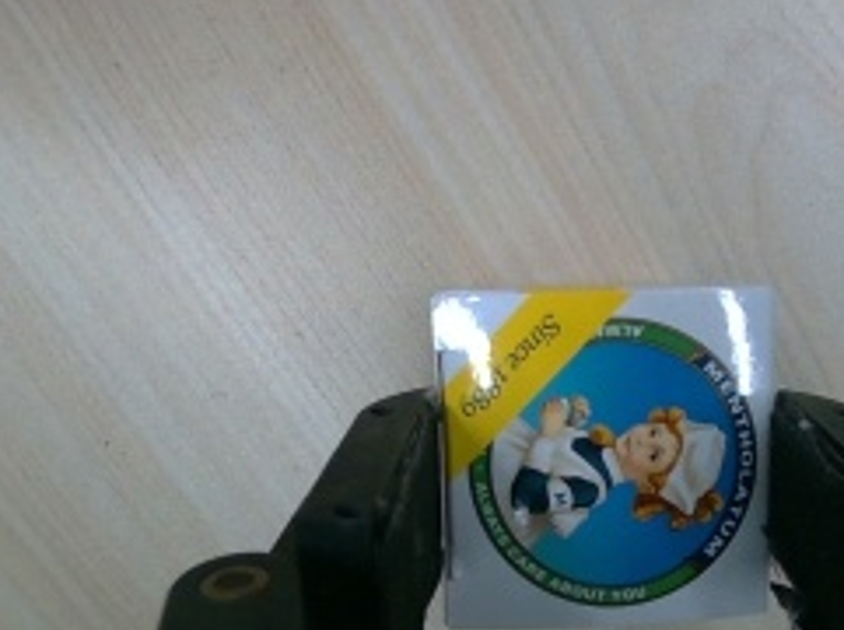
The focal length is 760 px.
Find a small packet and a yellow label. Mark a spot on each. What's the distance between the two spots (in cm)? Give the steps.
Small packet: pixel (607, 383), depth: about 10.0 cm
Yellow label: pixel (558, 320), depth: about 10.0 cm
Offset across the image: about 1.0 cm
Depth offset = 10.0 - 10.0 = 0.0 cm
Straight-line distance = sqrt(offset across the image^2 + depth offset^2) = sqrt(1.0^2 + 0.0^2) = 1.0 cm
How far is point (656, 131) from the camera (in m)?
0.152
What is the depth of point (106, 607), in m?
0.164
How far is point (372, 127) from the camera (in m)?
0.149
